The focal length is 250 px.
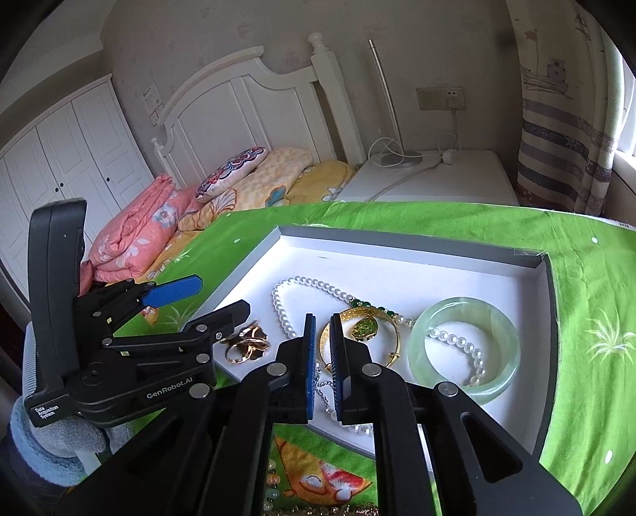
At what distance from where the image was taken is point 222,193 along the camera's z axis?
879 mm

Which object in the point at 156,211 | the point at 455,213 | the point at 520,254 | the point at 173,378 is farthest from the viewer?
the point at 156,211

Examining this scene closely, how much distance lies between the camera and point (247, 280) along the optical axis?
0.267 meters

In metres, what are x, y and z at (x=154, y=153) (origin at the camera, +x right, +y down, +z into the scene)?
(-1.380, -0.911, 1.545)

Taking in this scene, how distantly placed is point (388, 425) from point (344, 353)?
36 millimetres

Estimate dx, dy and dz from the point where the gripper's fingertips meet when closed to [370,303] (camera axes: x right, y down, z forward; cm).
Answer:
(4.1, -0.2, 7.3)

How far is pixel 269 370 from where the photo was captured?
0.073 meters

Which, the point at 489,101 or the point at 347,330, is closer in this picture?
the point at 347,330

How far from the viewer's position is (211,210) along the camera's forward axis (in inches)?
35.31

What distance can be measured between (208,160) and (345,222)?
53.80 inches

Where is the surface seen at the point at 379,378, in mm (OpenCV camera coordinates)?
(19, 38, 71)

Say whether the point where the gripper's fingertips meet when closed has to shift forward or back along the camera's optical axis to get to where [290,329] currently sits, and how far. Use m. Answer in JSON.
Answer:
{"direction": "forward", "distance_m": 0.073}

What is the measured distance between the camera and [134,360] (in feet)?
0.303

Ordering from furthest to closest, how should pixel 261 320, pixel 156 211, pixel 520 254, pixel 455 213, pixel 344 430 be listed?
pixel 156 211 > pixel 455 213 > pixel 261 320 > pixel 520 254 > pixel 344 430

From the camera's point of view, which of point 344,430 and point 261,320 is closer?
point 344,430

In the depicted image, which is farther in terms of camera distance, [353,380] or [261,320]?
[261,320]

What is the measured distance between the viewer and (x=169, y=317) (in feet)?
0.927

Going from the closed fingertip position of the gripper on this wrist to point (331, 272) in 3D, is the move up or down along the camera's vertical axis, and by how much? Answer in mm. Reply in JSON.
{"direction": "up", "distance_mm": 26}

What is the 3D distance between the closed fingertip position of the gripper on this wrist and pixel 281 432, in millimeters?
88

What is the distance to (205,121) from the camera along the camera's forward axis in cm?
110.0

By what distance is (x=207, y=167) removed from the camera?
1.354 m

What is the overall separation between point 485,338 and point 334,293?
0.133m

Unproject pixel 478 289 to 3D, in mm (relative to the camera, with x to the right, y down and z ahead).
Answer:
(131, 22, 172)

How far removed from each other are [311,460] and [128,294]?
7.13 inches

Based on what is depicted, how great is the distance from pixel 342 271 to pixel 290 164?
0.812 meters

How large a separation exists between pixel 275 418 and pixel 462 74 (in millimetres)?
975

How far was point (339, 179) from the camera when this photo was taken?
83.7 cm
